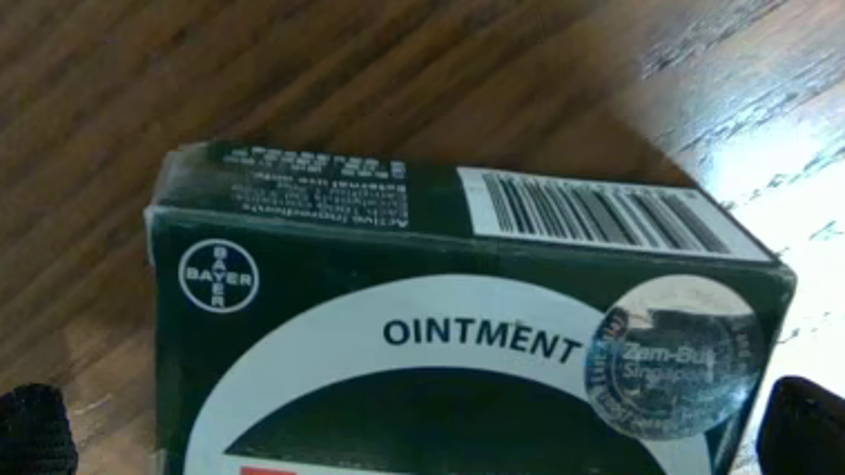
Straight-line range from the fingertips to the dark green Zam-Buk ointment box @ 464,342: 31 mm.
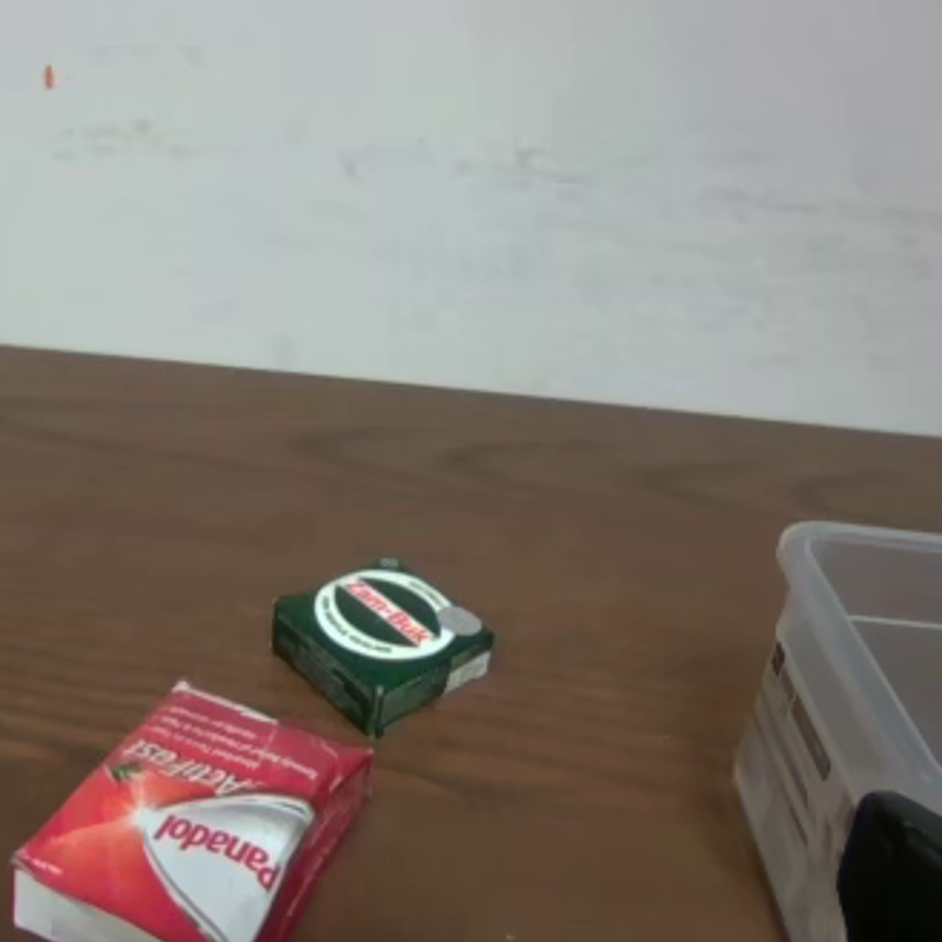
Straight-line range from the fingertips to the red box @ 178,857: 171 mm.
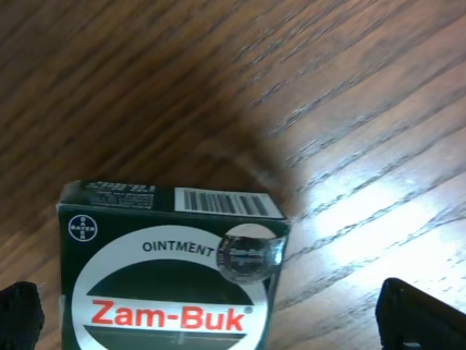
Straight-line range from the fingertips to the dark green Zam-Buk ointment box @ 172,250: 15 mm.
